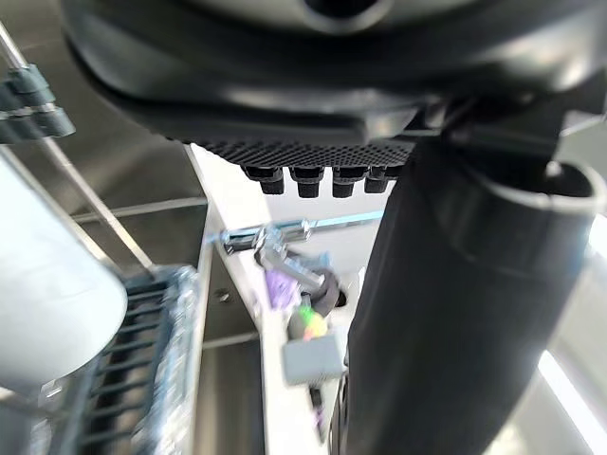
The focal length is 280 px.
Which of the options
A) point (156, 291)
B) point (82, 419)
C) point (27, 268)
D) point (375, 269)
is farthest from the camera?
point (156, 291)

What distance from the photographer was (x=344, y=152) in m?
0.07

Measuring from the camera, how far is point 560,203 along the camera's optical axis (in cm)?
3.8

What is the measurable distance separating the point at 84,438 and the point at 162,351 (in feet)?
0.23

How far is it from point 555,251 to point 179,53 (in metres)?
0.06

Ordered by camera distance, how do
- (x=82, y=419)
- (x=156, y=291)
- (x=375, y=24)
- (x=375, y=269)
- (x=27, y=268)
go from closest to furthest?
(x=375, y=24), (x=375, y=269), (x=27, y=268), (x=82, y=419), (x=156, y=291)

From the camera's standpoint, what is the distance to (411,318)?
0.05m

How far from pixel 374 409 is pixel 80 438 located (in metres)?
0.23

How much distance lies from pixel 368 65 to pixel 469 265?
1.31 inches

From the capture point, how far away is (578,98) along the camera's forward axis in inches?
1.59

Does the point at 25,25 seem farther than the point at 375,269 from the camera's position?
Yes

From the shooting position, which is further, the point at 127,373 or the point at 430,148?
the point at 127,373

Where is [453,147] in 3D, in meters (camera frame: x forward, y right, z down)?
(0.045, 0.022, -0.015)

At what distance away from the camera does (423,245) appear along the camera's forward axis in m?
0.05

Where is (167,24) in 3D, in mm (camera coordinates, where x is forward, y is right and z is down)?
(38, -20, -29)

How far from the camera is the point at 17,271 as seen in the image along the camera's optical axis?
13.7 centimetres

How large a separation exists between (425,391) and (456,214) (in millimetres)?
34

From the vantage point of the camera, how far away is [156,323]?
250 mm

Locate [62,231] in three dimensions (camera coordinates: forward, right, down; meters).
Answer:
(0.164, -0.147, -0.006)

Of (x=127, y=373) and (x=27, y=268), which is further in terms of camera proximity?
(x=127, y=373)

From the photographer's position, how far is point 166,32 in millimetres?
39

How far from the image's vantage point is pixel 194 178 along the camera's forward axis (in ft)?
1.45

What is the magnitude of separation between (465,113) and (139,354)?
27.4 cm
